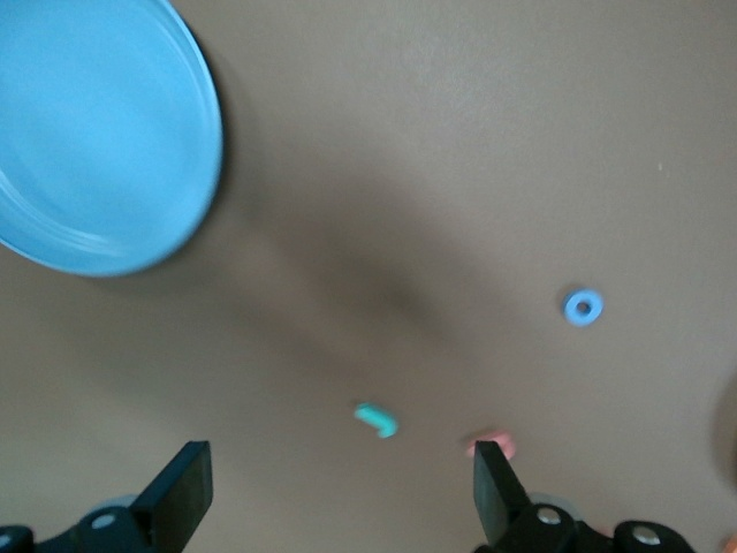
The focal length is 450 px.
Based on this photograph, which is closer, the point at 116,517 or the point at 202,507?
the point at 116,517

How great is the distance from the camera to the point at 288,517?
1.294 feet

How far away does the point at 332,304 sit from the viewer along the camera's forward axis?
1.082 feet

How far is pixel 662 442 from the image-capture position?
1.141ft

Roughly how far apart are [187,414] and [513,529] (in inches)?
12.92

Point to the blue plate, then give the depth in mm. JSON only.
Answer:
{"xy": [104, 127], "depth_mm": 296}

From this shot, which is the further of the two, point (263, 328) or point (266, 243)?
point (263, 328)

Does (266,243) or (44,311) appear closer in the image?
(266,243)

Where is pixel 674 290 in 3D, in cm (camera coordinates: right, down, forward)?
(21.2, 0.7, 31.0)

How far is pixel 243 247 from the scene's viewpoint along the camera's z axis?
1.051 ft

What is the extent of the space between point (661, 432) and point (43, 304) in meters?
0.492

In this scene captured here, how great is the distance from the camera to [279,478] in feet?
1.251

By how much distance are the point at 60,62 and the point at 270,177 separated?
150mm

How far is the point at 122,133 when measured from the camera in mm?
297

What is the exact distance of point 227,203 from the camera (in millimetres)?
311

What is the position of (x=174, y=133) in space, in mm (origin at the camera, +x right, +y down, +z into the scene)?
(-131, -98, 294)

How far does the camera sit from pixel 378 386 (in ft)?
1.142

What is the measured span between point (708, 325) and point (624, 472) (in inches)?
5.35
